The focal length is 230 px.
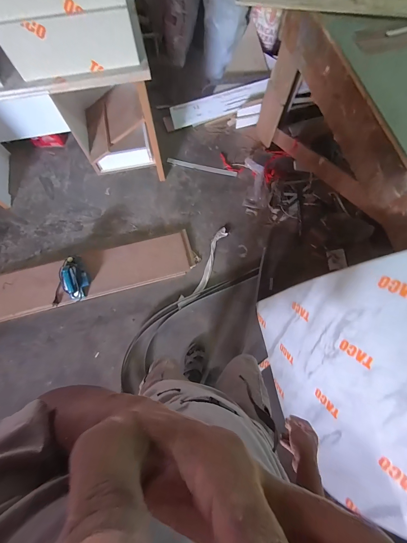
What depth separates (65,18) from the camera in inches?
35.05

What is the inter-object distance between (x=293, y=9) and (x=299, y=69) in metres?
0.25

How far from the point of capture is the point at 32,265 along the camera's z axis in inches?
65.29

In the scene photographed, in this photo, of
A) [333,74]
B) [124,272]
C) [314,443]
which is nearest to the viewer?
[314,443]

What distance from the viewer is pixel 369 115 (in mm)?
935

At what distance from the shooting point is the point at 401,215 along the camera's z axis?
35.12 inches

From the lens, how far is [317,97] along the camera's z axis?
3.920ft

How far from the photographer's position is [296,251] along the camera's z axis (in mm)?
1644

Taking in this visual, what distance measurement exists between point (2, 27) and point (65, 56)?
0.20 m

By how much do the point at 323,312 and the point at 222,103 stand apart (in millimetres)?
1849

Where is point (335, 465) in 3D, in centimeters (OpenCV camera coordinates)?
(52.5, 76.9, 91.0)

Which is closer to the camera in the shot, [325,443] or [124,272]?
[325,443]

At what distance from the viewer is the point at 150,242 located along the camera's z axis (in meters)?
1.52

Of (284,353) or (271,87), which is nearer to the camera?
(284,353)

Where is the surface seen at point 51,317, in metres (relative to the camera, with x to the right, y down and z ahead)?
(-0.989, 0.298, 1.495)

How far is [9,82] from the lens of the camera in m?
1.02

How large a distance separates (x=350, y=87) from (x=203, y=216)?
3.387ft

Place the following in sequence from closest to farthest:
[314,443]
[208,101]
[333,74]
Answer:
[314,443]
[333,74]
[208,101]

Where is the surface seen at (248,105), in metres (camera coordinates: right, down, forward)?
(0.372, -1.375, 1.907)

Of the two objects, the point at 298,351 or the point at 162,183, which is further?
the point at 162,183

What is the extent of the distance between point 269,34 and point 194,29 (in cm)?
65.7

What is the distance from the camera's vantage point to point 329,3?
1118 mm

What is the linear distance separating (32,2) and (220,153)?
1.30 meters
